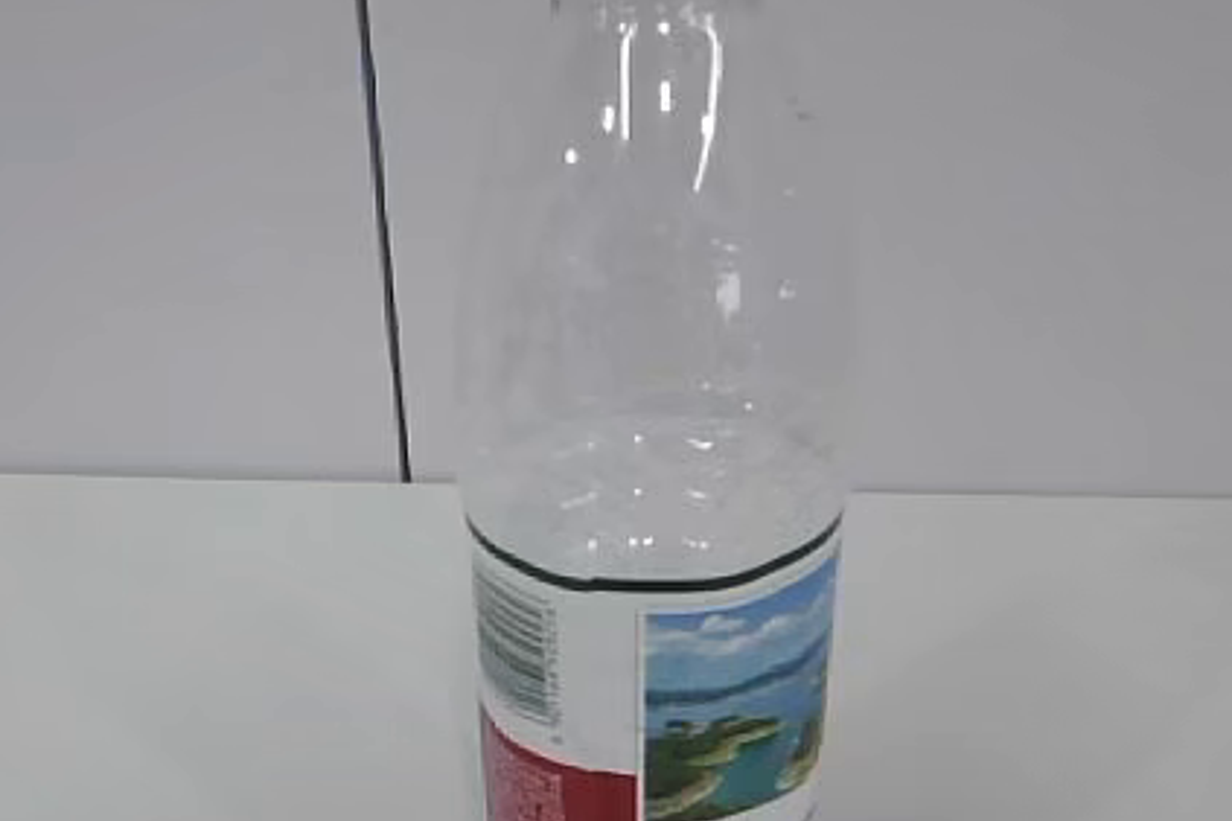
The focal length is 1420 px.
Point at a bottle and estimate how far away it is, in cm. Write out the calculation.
Location: (653, 298)
Opposite edges: (473, 547), (837, 547)
Span in pixels = 837 - 473 = 364 px
Real span ~ 5.7 cm
Depth = focal length * real span / span in pixels = 1420 * 5.7 / 364 = 22.2 cm
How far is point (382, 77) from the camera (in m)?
0.447
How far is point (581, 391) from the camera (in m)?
0.210
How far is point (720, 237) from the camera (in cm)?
19.9
